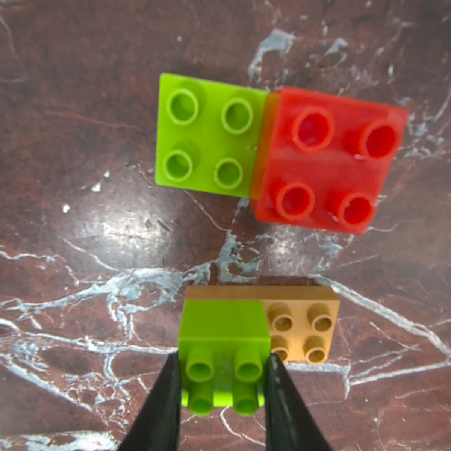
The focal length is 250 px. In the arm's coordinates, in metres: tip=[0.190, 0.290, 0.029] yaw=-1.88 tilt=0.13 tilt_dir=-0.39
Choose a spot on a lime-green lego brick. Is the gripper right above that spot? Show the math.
Lime-green lego brick: at (224, 323)
Where the gripper would land: (222, 365)
Offset right in the image ≈ 0.000 m
Offset up in the image ≈ 0.017 m
Image right, in the arm's axes = (cos(yaw), sin(yaw)) = (cos(-1.88), sin(-1.88)) = (-0.304, -0.953)
Image up, in the arm's axes = (-sin(yaw), cos(yaw)) = (0.953, -0.304)
Move = offset right · image right + offset up · image up = 0.000 · (-0.304, -0.953) + 0.017 · (0.953, -0.304) = (0.016, -0.005) m
Target = tip + move = (0.190, 0.290) + (0.016, -0.005) = (0.206, 0.285) m
Length of the move = √(0.016² + (-0.005)²) = 0.017 m
Lined up (within 0.02 m)? 0.017 < 0.02, so yes
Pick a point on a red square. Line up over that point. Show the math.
Red square: at (332, 155)
Where the gripper would land: (222, 365)
Offset right in the image ≈ 0.026 m
Offset up in the image ≈ 0.072 m
Image right, in the arm's axes = (cos(yaw), sin(yaw)) = (cos(-1.88), sin(-1.88)) = (-0.304, -0.953)
Image up, in the arm's axes = (-sin(yaw), cos(yaw)) = (0.953, -0.304)
Move = offset right · image right + offset up · image up = 0.026 · (-0.304, -0.953) + 0.072 · (0.953, -0.304) = (0.061, -0.047) m
Target = tip + move = (0.190, 0.290) + (0.061, -0.047) = (0.251, 0.243) m
Length of the move = √(0.061² + (-0.047)²) = 0.077 m
Lined up before the move (within 0.02 m)? 0.077 ≥ 0.02, so no
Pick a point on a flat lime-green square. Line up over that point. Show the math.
Flat lime-green square: at (208, 133)
Where the gripper would land: (222, 365)
Offset right in the image ≈ -0.006 m
Offset up in the image ≈ 0.077 m
Image right, in the arm's axes = (cos(yaw), sin(yaw)) = (cos(-1.88), sin(-1.88)) = (-0.304, -0.953)
Image up, in the arm's axes = (-sin(yaw), cos(yaw)) = (0.953, -0.304)
Move = offset right · image right + offset up · image up = -0.006 · (-0.304, -0.953) + 0.077 · (0.953, -0.304) = (0.075, -0.018) m
Target = tip + move = (0.190, 0.290) + (0.075, -0.018) = (0.265, 0.272) m
Length of the move = √(0.075² + (-0.018)²) = 0.077 m
Lined up before the move (within 0.02 m)? 0.077 ≥ 0.02, so no
